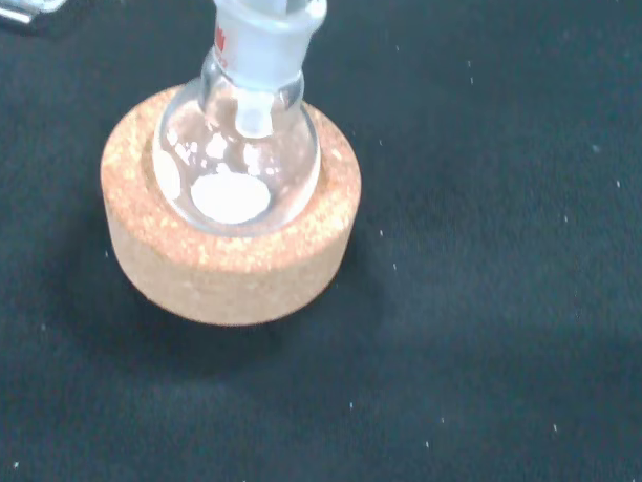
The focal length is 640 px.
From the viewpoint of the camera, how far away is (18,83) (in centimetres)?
24.1

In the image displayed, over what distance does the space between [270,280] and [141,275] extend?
0.127 ft

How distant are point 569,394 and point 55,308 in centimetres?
15.7

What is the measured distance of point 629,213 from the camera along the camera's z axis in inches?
9.88

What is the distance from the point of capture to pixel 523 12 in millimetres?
324

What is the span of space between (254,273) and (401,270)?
2.45 inches

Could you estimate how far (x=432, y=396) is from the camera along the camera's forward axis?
192 millimetres

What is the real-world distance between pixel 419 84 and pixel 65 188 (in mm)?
150

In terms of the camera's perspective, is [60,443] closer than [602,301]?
Yes

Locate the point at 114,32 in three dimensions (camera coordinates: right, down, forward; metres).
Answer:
(-0.085, -0.086, 0.266)

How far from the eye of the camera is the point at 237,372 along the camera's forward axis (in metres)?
0.19

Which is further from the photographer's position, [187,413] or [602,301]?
[602,301]

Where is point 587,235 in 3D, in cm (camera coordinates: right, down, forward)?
(10.0, -0.2, 24.1)

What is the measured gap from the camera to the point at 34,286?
0.19 m

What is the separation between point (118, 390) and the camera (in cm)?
17.8

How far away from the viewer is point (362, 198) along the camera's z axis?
23.4 centimetres

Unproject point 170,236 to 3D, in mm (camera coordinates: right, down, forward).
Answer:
(-41, -1, 175)

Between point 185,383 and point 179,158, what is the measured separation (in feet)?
0.21

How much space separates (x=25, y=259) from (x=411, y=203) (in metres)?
0.13

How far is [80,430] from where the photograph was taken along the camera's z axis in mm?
170

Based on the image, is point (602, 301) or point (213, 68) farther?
point (602, 301)

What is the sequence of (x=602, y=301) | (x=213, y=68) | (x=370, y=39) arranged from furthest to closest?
(x=370, y=39)
(x=602, y=301)
(x=213, y=68)

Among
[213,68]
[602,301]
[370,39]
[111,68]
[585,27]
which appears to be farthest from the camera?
[585,27]
